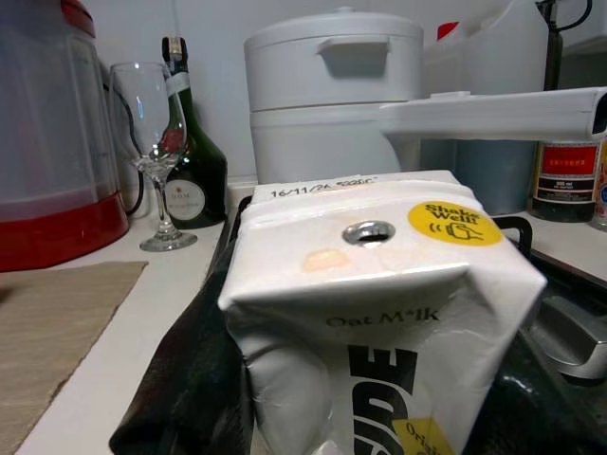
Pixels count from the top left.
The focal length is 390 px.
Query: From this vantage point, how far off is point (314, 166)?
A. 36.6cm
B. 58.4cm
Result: A
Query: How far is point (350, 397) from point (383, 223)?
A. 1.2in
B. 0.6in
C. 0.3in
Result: A
